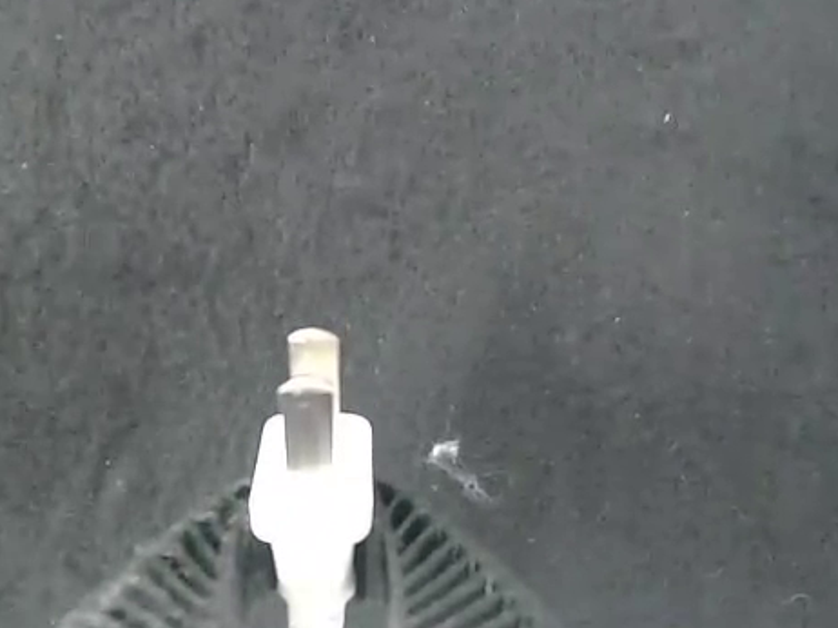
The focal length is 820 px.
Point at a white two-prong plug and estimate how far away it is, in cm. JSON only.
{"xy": [311, 500], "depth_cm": 11.2}
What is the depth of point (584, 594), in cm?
17.5
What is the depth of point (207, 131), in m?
0.179
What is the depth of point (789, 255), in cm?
18.2
